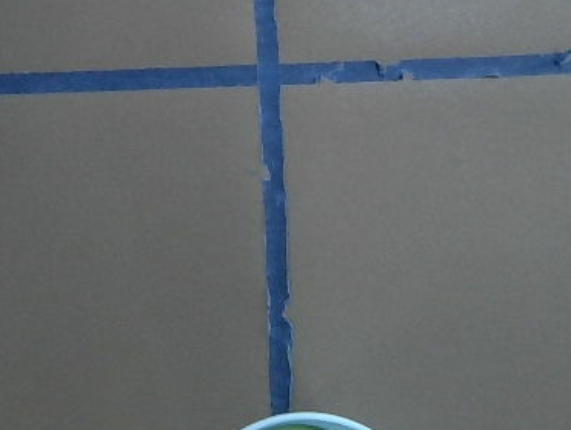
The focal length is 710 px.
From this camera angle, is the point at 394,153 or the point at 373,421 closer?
the point at 373,421

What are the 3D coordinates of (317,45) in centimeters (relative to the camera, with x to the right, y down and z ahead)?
(1.4, -7.5, 31.0)

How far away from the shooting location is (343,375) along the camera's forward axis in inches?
11.26

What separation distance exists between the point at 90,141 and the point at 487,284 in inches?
6.91

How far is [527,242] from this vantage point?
0.982 feet

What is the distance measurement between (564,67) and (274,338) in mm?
173

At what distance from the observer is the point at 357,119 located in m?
0.305

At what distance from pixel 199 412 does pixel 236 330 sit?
34mm

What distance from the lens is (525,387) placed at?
0.288m

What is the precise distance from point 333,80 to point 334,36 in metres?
0.021

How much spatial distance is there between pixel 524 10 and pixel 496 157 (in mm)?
71

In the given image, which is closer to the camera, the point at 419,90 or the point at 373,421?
the point at 373,421

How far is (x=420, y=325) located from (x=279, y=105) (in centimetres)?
10.9

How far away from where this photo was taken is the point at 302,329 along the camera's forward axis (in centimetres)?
28.8

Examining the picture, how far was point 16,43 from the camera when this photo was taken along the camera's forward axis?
0.304 m

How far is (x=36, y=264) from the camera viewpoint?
0.946ft

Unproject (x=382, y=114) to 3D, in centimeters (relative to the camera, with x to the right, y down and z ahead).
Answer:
(4.2, -4.3, 30.6)

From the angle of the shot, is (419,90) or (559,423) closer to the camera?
(559,423)

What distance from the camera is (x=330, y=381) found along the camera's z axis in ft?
0.936

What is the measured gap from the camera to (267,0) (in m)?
0.313

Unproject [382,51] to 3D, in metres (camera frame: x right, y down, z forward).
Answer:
(0.043, -0.072, 0.311)
